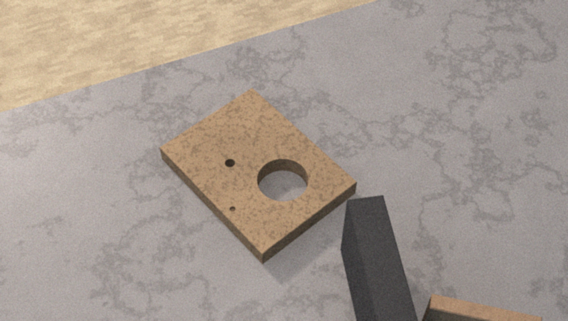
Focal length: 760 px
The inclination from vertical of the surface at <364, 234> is 90°.
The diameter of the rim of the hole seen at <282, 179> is 4.2 cm.
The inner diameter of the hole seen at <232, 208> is 0.5 cm.
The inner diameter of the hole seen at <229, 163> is 0.9 cm.
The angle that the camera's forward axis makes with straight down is 35°.
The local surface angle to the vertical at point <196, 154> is 90°.
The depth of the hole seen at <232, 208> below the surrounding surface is 0.3 cm.
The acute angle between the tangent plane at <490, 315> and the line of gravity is 90°.
